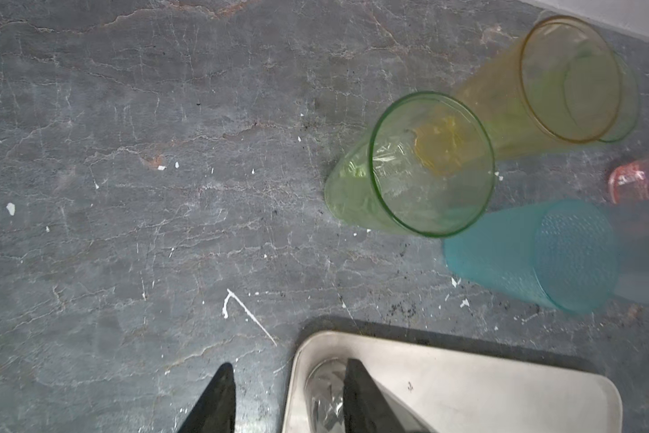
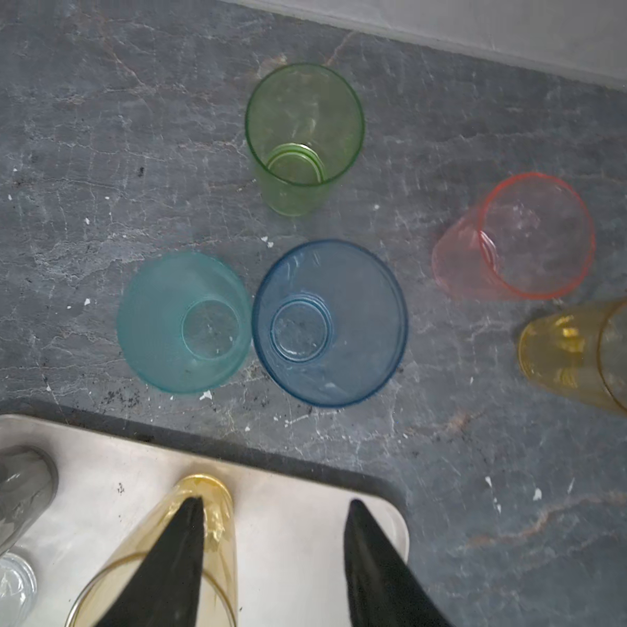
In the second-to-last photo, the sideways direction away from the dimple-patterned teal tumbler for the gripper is left.
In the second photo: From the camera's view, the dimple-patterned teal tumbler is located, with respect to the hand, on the left.
